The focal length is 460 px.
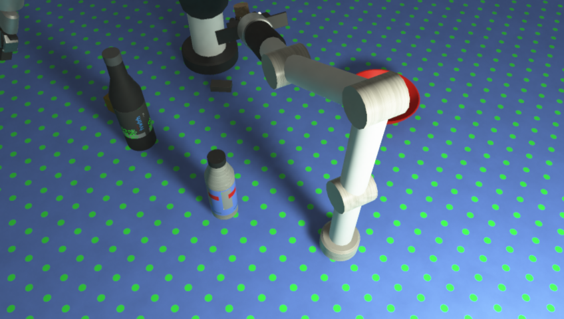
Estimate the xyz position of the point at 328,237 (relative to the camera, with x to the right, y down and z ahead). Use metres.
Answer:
(0.081, 0.134, 0.789)

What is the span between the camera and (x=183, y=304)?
751 millimetres

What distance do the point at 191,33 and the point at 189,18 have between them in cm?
4.2

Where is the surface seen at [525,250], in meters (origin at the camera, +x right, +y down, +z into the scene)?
(0.433, 0.163, 0.818)

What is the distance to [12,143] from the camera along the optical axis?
94.9 centimetres

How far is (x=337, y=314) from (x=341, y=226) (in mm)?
145

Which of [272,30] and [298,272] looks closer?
[272,30]

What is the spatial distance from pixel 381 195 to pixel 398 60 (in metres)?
0.403

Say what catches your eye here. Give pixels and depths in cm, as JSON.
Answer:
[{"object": "block", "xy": [221, 86], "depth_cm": 103.9}, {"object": "bottle", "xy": [128, 103], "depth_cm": 83.5}]

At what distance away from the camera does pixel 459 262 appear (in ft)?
2.634

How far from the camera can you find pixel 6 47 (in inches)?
36.31

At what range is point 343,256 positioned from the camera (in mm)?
783

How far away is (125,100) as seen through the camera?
829mm

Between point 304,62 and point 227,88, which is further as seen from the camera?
point 227,88

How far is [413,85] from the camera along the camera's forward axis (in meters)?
1.009

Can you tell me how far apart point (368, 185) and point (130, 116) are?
1.542 ft

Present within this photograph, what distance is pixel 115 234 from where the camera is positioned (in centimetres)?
82.6

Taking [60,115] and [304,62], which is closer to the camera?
[304,62]
